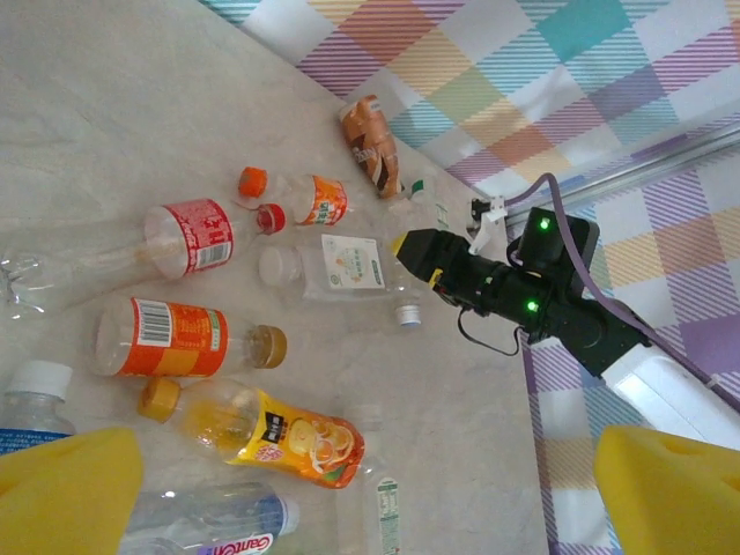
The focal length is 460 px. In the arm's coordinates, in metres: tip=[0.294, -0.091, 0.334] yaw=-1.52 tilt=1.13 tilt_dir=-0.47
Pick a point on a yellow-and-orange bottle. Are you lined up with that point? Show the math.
Yellow-and-orange bottle: at (229, 416)
Where the gripper would land if it went straight down: (10, 480)
Gap right in the image ~ 0.126 m
Gap up in the image ~ 0.048 m
Image right, in the arm's axes = (cos(yaw), sin(yaw)) = (cos(-1.52), sin(-1.52)) = (0.051, -0.999)
Image up, in the arm's axes = (-sin(yaw), cos(yaw)) = (0.999, 0.051)
Move = gap right * image right + gap up * image up = 0.126 * (0.051, -0.999) + 0.048 * (0.999, 0.051) = (0.054, -0.123) m
Goal = tip + move = (0.294, -0.091) + (0.054, -0.123) = (0.348, -0.214) m
Distance to move = sqrt(0.054**2 + (-0.123)**2) = 0.134 m
Lined up (within 0.02 m)? 0.134 >= 0.02, so no
